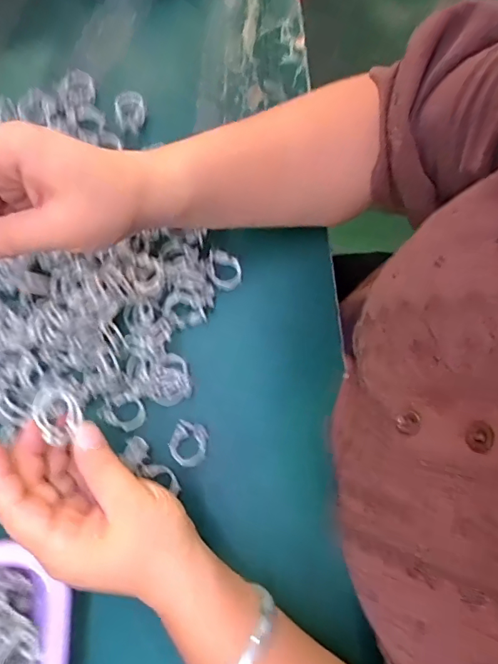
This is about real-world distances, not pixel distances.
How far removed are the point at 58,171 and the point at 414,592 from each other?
0.268m

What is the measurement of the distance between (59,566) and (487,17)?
0.395 m

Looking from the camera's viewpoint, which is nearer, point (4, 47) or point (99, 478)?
point (99, 478)

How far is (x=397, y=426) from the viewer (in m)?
0.243

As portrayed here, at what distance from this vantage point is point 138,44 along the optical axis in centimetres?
39.2

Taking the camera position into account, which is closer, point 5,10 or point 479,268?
point 479,268

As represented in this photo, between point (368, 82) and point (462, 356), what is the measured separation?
21.1cm

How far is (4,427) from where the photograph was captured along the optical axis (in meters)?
0.328

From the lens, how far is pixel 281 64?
16.04 inches

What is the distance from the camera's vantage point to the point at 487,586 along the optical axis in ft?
0.608

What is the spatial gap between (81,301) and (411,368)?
23.1 centimetres

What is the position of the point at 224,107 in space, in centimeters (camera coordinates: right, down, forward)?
(-2.1, -19.2, 39.4)

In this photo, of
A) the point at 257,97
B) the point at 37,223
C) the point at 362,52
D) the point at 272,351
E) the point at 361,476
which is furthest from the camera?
the point at 362,52

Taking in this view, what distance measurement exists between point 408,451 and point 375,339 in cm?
7.2

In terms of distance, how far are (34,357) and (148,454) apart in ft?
0.374

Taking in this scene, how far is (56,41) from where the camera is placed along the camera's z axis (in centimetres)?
40.4

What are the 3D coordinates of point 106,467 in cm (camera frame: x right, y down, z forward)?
(-8.0, 7.6, 25.1)

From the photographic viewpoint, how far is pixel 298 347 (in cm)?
35.7

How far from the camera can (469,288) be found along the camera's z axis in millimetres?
233

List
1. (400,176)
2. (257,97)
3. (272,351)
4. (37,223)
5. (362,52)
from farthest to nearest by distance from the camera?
(362,52), (257,97), (272,351), (400,176), (37,223)

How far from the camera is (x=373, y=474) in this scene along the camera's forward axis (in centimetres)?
24.7

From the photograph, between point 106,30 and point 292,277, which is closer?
point 292,277

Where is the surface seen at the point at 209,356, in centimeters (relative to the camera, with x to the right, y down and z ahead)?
(-3.0, 1.9, 35.1)
